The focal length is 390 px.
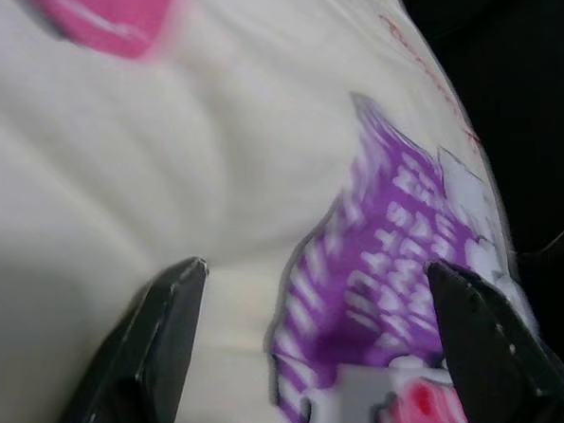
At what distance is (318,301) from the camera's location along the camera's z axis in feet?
0.41

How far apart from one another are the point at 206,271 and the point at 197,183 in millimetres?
24

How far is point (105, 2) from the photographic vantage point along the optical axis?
8.6cm

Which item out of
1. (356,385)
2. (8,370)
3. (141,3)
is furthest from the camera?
(356,385)

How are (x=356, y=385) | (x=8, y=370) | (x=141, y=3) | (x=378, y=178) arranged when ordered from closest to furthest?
(x=8, y=370) → (x=141, y=3) → (x=356, y=385) → (x=378, y=178)

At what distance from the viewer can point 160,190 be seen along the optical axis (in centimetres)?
9.8

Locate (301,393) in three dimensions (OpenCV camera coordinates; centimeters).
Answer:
(0.6, 5.1, 10.9)

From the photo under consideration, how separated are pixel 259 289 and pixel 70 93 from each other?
0.07 m

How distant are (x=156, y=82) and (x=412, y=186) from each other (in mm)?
111

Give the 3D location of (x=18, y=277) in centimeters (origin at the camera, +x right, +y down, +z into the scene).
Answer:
(-5.0, 1.3, 7.3)

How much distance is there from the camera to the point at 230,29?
12.1 cm

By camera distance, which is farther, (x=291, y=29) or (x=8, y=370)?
(x=291, y=29)

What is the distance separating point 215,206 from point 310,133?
0.140ft

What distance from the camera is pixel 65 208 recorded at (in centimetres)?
8.0

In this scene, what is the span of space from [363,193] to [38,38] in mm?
105

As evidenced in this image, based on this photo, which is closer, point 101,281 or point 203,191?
point 101,281

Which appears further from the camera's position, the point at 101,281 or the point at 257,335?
the point at 257,335

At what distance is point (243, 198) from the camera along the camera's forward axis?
113 millimetres

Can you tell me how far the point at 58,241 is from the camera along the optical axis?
7.9cm

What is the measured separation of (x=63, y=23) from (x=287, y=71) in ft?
0.24

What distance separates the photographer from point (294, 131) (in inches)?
4.82

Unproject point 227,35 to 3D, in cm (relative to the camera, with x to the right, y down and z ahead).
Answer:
(-1.7, -5.5, 11.9)

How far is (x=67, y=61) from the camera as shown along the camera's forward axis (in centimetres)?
7.9
